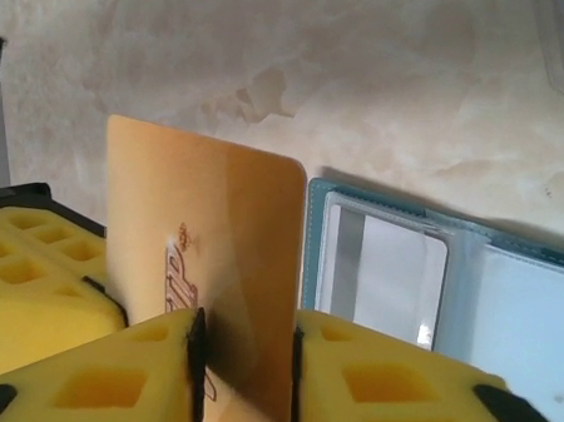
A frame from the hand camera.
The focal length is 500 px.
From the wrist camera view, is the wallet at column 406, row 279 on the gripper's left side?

No

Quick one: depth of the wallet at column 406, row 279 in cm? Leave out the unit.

19.6

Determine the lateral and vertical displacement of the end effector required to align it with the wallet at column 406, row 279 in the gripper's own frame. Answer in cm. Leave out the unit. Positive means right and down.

[6.5, 6.1]

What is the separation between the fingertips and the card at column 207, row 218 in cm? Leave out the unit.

2.5

